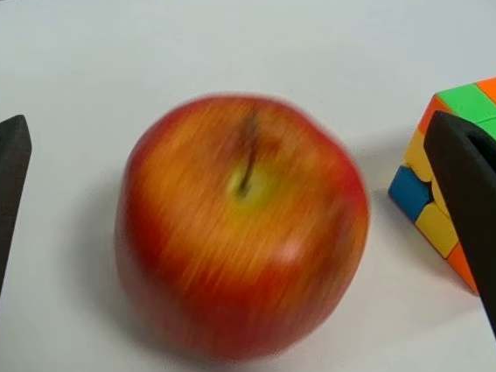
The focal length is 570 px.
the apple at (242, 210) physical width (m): 0.072
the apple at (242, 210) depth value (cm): 15.5
